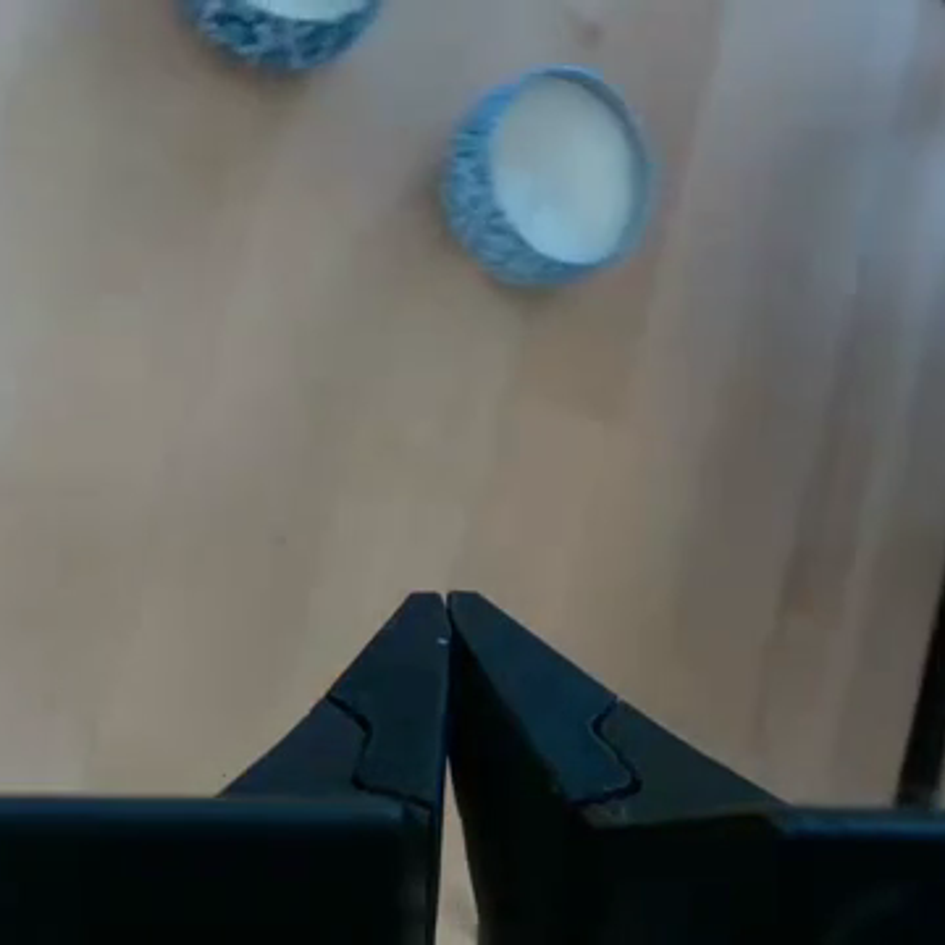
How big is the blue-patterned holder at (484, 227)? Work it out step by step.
Physical span ≈ 6.7 cm
Edge pixels: (447, 220), (643, 138)
Span in pixels = √((643 - 447)² + (220 - 138)²) = 212 px
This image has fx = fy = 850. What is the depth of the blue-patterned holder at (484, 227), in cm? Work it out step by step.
Distance from the camera = focal length · physical span / span in pixels = 850 · 6.7 / 212 = 26.9 cm
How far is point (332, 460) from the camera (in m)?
0.260
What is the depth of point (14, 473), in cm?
22.8
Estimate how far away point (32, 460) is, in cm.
23.0
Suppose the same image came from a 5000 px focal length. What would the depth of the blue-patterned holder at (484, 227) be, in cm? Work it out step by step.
Distance from the camera = focal length · physical span / span in pixels = 5000 · 6.7 / 212 = 158.0 cm
